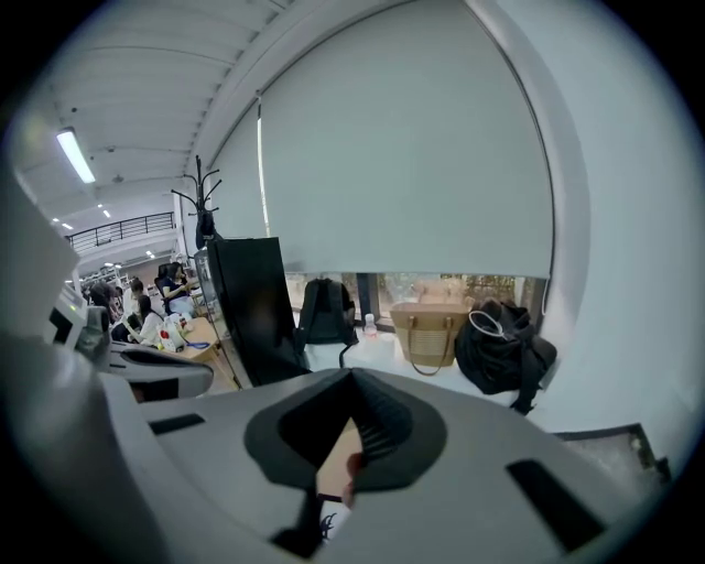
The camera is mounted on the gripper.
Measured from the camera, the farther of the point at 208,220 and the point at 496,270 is the point at 208,220.
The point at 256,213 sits 126.1 cm from the camera.
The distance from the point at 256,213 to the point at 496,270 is 169.5 cm.
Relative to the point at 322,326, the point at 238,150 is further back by 29.2 cm.
